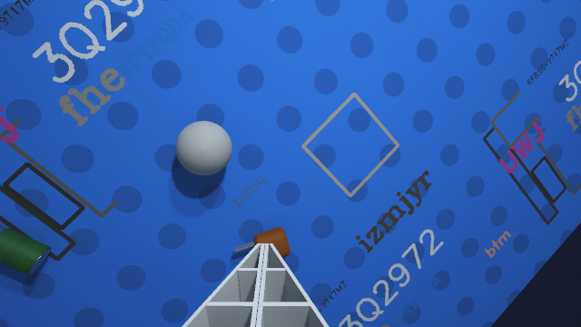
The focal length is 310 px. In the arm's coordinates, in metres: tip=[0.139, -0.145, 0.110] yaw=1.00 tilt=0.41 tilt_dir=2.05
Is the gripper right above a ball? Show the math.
Ball: pixel (203, 148)
Where the gripper would land: (245, 199)
Gap right in the picture ≈ -0.030 m
Gap up in the picture ≈ 0.045 m
Picture right, in the arm's axes = (cos(yaw), sin(yaw)) = (cos(1.00), sin(1.00)) = (0.540, 0.841)
Picture up, in the arm's axes = (-sin(yaw), cos(yaw)) = (-0.841, 0.540)
Move = gap right × picture right + gap up × picture up = -0.030 × (0.540, 0.841) + 0.045 × (-0.841, 0.540) = (-0.054, -0.001) m
Goal = tip + move = (0.139, -0.145) + (-0.054, -0.001) = (0.085, -0.146) m
Distance to move = √((-0.054)² + (-0.001)²) = 0.054 m
Lined up (within 0.02 m)? 0.054 ≥ 0.02, so no
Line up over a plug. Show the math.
Plug: pixel (270, 237)
Where the gripper would land: (245, 199)
Gap right in the picture ≈ 0.018 m
Gap up in the picture ≈ -0.028 m
Picture right, in the arm's axes = (cos(yaw), sin(yaw)) = (cos(1.00), sin(1.00)) = (0.540, 0.841)
Picture up, in the arm's axes = (-sin(yaw), cos(yaw)) = (-0.841, 0.540)
Move = gap right × picture right + gap up × picture up = 0.018 × (0.540, 0.841) + (-0.028) × (-0.841, 0.540) = (0.033, 0.000) m
Goal = tip + move = (0.139, -0.145) + (0.033, 0.000) = (0.172, -0.145) m
Distance to move = √(0.033² + 0.000²) = 0.033 m
Lined up before the move (within 0.02 m)? 0.033 ≥ 0.02, so no
